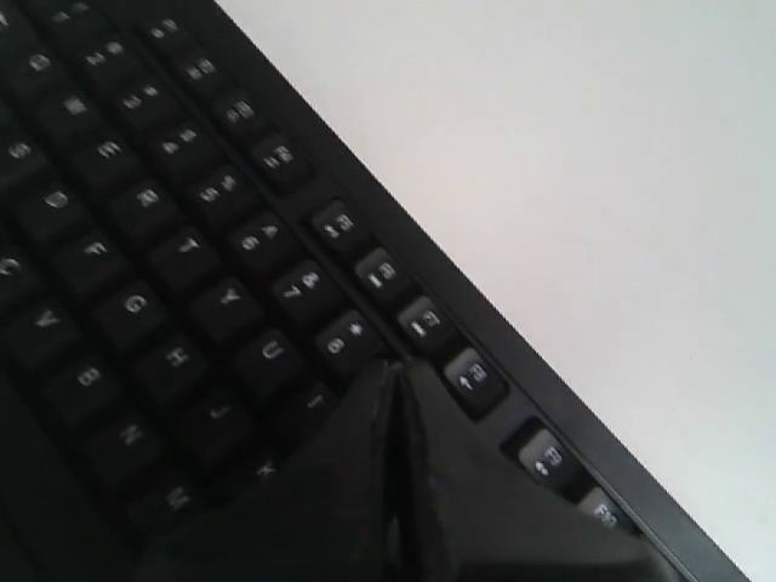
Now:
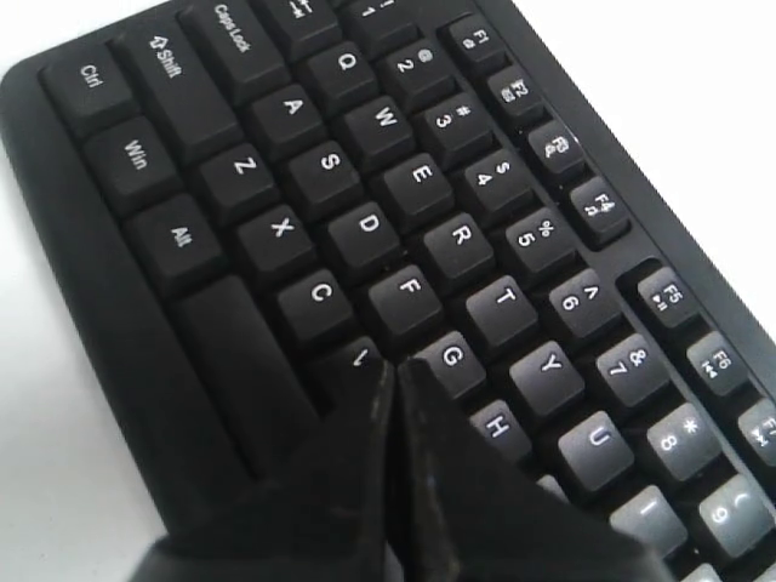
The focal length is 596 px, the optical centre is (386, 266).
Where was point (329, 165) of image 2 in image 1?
[14, 152]
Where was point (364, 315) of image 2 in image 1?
[53, 281]
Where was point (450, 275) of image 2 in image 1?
[133, 234]
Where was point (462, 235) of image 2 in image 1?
[146, 197]
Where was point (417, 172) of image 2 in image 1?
[101, 147]
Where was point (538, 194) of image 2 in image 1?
[223, 153]
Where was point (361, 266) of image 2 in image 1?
[47, 237]
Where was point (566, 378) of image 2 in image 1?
[245, 308]
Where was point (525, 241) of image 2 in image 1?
[206, 195]
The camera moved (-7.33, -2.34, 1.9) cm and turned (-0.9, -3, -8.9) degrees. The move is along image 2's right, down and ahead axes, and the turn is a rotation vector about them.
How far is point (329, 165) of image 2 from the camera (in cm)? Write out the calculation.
In image 1: (14, 152)
Lens distortion: small
Corrected for the turn = (14, 152) rotated by (0.9, 3, 8.9) degrees = (77, 93)
Parallax in x = 77 - 329 = -252 px
Pixels from centre = 77 - 386 = -309 px
Depth = (focal length × move right - pixels from centre × move ahead) / parallax = (596 × (-7.33) - (-309) × 1.9) / (-252) = (-4368.68 - (-587.1)) / (-252) = -3781.58 / (-252) = 15.0 cm
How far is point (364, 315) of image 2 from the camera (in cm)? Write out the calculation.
In image 1: (53, 281)
Lens distortion: small
Corrected for the turn = (53, 281) rotated by (0.9, 3, 8.9) degrees = (95, 223)
Parallax in x = 95 - 364 = -269 px
Pixels from centre = 95 - 386 = -291 px
Depth = (focal length × move right - pixels from centre × move ahead) / parallax = (596 × (-7.33) - (-291) × 1.9) / (-269) = (-4368.68 - (-552.9)) / (-269) = -3815.78 / (-269) = 14.2 cm
